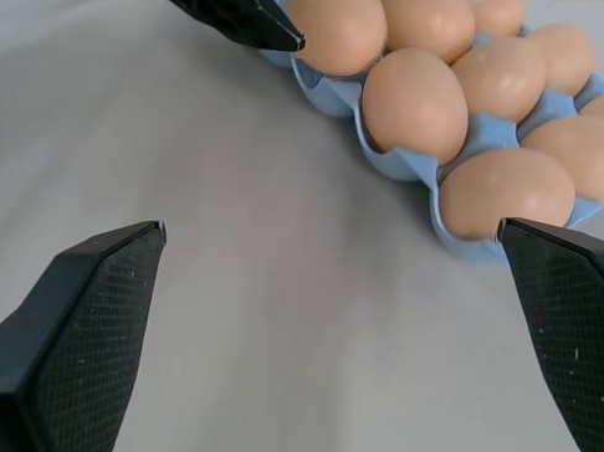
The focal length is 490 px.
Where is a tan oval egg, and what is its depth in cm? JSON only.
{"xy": [411, 97], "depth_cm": 19.5}
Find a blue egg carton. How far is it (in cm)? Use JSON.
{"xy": [334, 97], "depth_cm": 21.3}
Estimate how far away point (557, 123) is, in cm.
21.2
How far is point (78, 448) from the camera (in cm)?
6.5
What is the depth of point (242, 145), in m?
0.22
